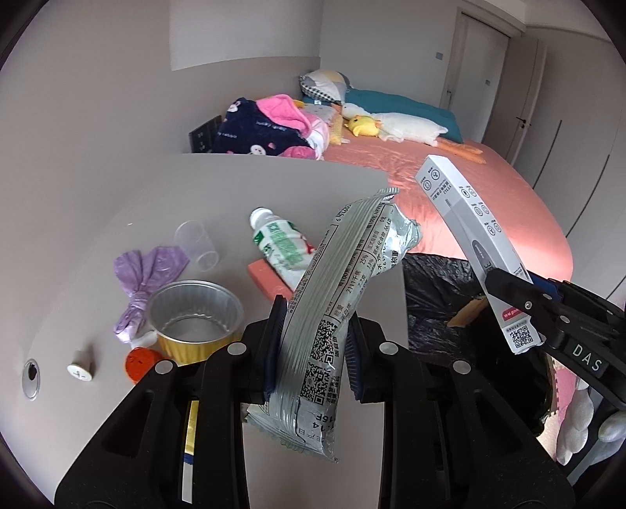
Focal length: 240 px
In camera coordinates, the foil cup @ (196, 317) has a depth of 0.21m.
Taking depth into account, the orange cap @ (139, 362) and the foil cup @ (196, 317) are 0.08m apart.
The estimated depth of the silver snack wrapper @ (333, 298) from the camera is 0.08m.
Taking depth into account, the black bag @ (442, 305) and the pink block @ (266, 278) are 0.45m apart.
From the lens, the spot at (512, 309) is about 0.12m away.
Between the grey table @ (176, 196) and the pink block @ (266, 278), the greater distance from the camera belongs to the grey table.
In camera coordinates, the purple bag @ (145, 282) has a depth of 0.23m.
